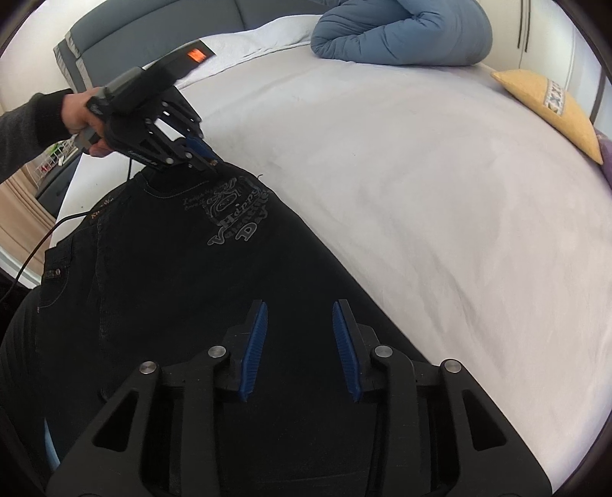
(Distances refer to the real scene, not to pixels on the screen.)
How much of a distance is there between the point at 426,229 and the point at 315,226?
0.111 m

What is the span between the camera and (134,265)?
0.205 metres

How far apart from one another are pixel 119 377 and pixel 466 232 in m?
0.367

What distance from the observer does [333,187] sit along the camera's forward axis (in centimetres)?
25.2

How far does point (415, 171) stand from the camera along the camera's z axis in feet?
0.808

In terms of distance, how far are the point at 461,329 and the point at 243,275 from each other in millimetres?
188

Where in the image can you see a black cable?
(39, 246)

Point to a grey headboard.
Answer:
[152, 27]

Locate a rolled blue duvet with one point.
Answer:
(402, 34)

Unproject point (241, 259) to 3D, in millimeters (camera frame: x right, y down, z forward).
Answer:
(-50, 6, 194)

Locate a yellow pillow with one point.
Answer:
(554, 107)

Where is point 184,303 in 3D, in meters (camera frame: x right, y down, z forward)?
(-0.100, 0.043, 0.180)

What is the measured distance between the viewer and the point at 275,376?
144mm

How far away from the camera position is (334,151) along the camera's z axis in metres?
0.282

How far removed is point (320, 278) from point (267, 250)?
0.167ft

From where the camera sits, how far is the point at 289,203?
25.2 centimetres

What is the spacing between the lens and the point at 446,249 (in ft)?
0.631

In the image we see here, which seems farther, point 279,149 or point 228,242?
point 279,149

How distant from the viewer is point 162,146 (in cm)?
20.4

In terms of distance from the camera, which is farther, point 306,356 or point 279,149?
point 279,149

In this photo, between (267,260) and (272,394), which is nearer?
(272,394)
